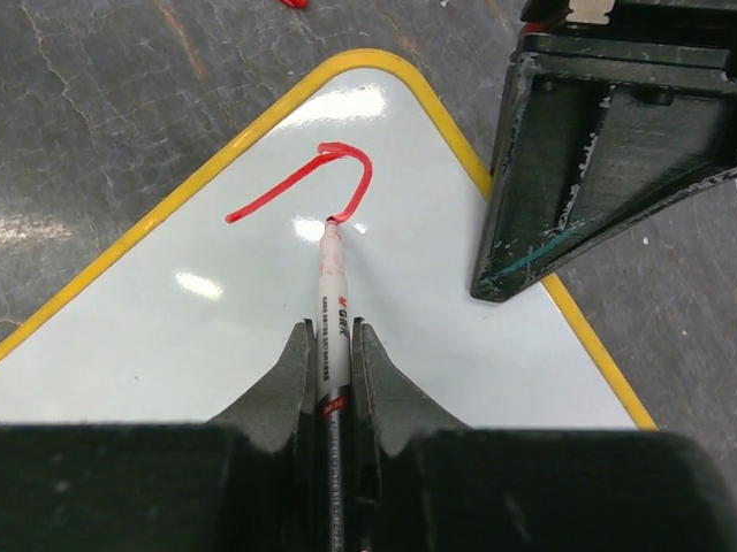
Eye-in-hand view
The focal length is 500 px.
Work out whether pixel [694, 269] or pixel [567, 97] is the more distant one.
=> pixel [694, 269]
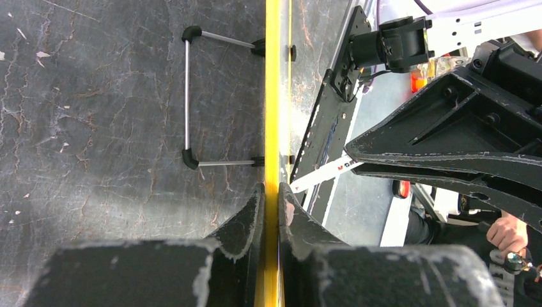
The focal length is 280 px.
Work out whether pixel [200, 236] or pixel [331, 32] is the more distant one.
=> pixel [331, 32]
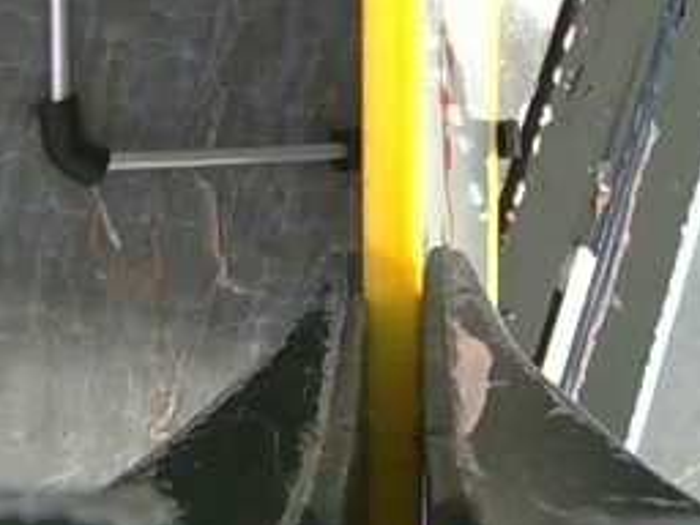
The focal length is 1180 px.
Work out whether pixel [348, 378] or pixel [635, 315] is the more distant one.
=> pixel [635, 315]
